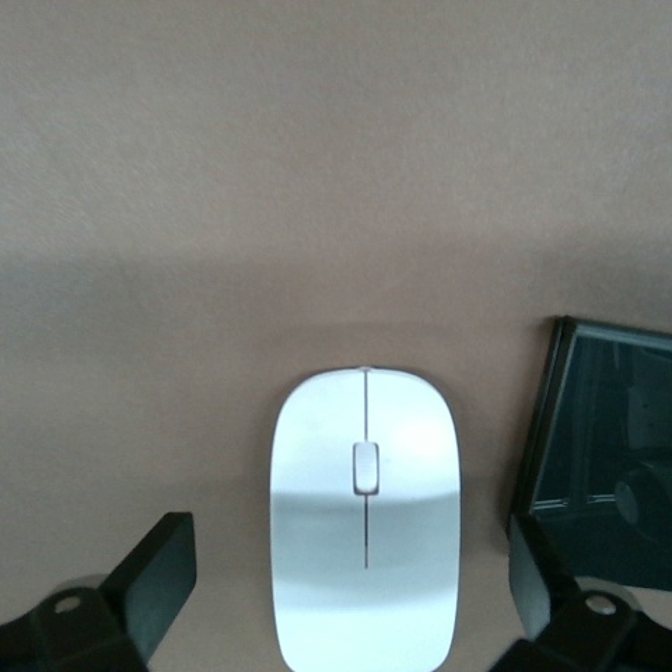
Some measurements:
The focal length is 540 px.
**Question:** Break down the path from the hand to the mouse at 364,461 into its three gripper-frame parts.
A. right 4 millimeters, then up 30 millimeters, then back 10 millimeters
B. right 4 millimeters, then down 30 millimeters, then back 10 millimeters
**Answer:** A

